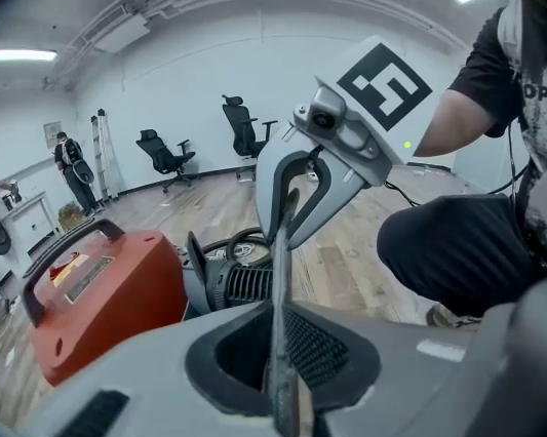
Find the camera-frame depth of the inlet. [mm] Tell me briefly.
Its depth is about 137 millimeters.
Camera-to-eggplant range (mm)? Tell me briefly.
There isn't an eggplant in this view.
